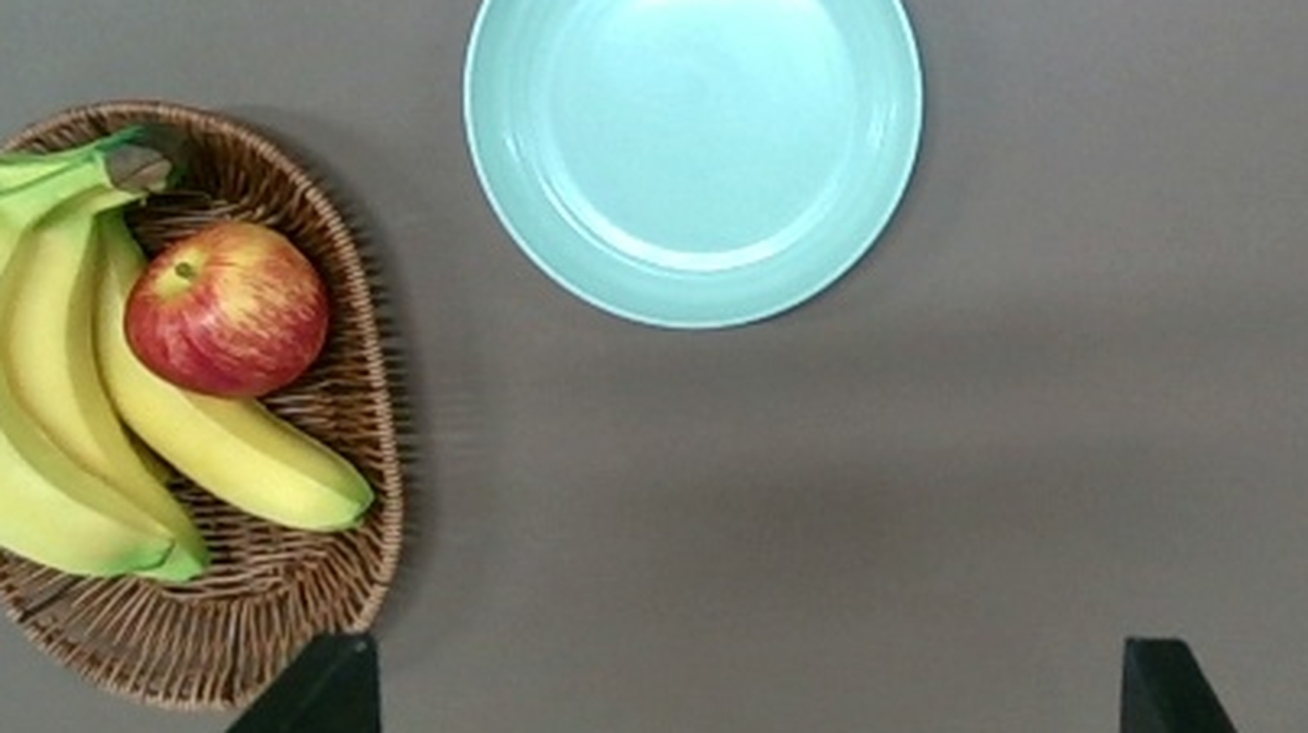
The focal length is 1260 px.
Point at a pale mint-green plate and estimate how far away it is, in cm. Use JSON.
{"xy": [689, 69], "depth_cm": 55.5}
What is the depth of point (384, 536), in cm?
56.6
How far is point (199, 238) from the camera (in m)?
0.53
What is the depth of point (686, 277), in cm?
55.8
